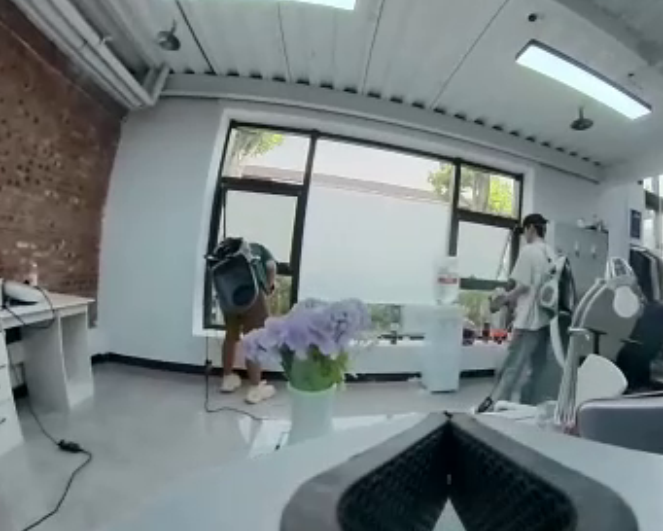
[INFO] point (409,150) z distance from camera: 11 feet
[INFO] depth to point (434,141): 10 feet
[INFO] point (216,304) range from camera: 10 feet
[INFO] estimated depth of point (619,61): 4 feet
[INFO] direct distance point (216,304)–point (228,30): 8 feet
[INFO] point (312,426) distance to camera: 1 foot
